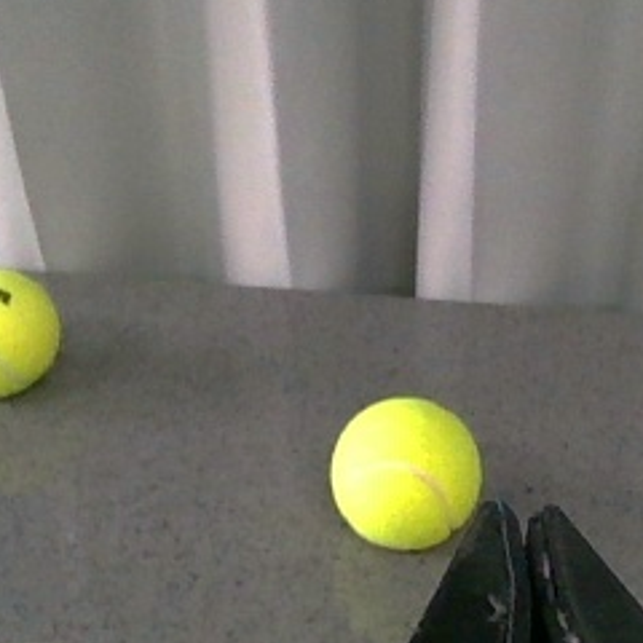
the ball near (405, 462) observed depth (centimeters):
45
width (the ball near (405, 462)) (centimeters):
7
